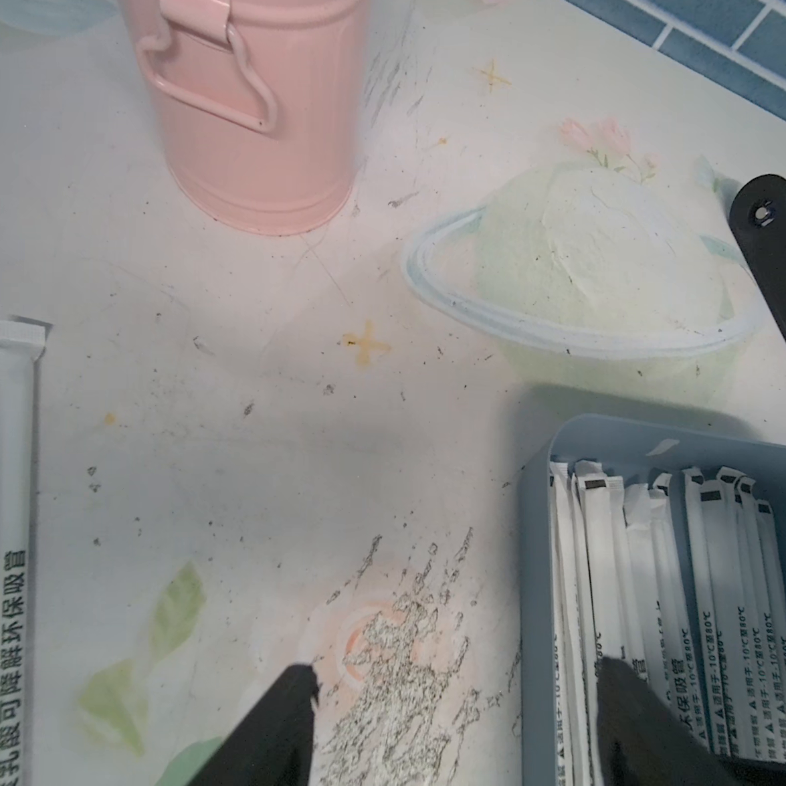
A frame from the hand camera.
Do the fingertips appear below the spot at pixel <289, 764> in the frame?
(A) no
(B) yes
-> (A)
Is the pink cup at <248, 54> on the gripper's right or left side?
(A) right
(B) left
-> (B)
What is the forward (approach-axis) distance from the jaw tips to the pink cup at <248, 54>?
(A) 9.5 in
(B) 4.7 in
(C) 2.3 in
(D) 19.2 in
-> (B)
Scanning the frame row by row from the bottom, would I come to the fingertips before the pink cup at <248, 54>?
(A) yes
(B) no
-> (A)
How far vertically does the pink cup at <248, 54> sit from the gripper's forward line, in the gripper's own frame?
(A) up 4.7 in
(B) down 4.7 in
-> (A)
